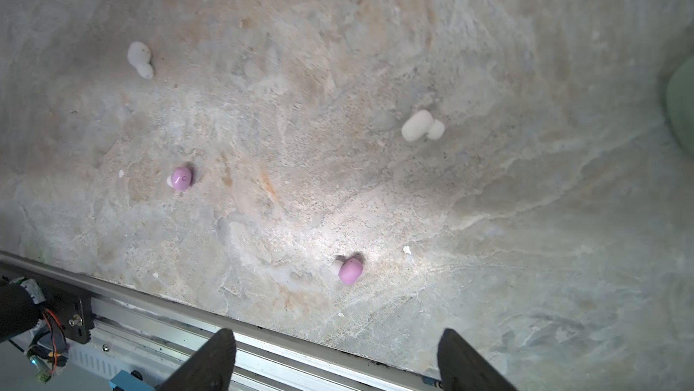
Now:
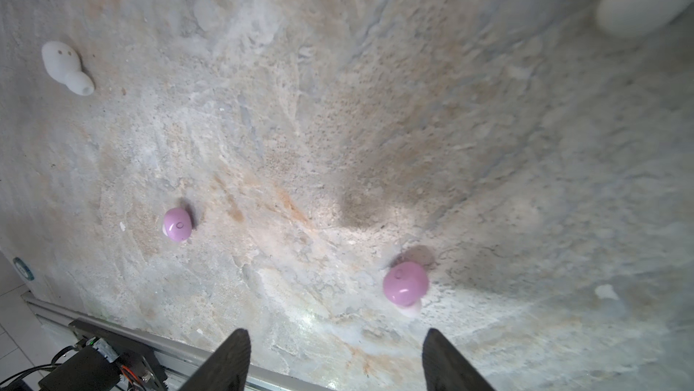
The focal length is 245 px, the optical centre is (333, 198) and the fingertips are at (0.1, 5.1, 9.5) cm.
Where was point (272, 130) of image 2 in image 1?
[269, 136]
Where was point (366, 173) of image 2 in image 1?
[313, 171]
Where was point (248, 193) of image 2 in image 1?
[241, 168]
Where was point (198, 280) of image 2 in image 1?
[176, 227]
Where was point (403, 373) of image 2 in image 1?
[310, 306]
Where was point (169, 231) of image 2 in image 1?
[175, 181]
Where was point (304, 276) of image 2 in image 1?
[262, 230]
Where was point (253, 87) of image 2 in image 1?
[264, 111]
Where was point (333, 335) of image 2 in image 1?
[270, 276]
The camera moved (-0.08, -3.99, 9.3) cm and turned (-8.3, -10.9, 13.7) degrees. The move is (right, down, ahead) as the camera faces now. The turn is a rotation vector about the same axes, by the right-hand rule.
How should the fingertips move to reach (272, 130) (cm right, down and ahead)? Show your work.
In image 1: (269, 136)
Lens distortion: small, but non-square pixels can throw off triangulation
Estimated depth: about 11.7 cm
Right of the camera: about -2.9 cm
Down from the camera: about -3.0 cm
Offset = (right, down, depth) - fingertips = (-2.9, -3.0, 11.7) - (0.1, 5.1, 9.5) = (-3.0, -8.1, 2.2) cm
Would the fingertips close on that exact spot? no
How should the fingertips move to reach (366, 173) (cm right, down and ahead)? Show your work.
In image 1: (313, 171)
Lens distortion: small
Without the rotation = (313, 171) rotated by (8.3, 10.9, -13.7) degrees = (349, 135)
Parallax in y = 135 - 173 = -38 px
Pixels from centre = 135 - 198 = -63 px
Depth = (focal length * move down - pixels from centre * move ahead) / parallax = (245 * (-3.99) - (-63) * 9.3) / (-38) = (-977.55 - (-585.9)) / (-38) = -391.65 / (-38) = 10.3 cm
Right of the camera = (x - centre x) * depth / focal length = (366 - 333) * 10.3 / 245 = 1.4 cm
Down from the camera = (y - centre y) * depth / focal length = (173 - 198) * 10.3 / 245 = -1.1 cm
Offset = (right, down, depth) - fingertips = (1.4, -1.1, 10.3) - (0.1, 5.1, 9.5) = (1.3, -6.2, 0.8) cm
Would the fingertips close on that exact spot? no
